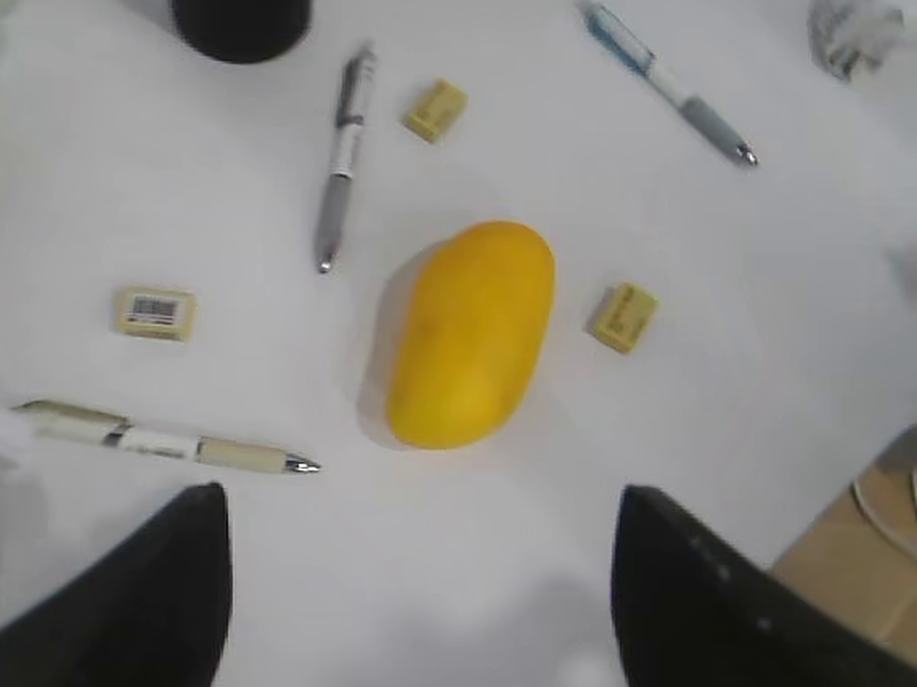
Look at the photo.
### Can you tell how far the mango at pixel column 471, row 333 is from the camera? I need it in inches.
Looks like 13.5 in.

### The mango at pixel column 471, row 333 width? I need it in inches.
2.5 in wide.

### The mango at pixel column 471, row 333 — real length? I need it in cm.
11.2 cm, roughly.

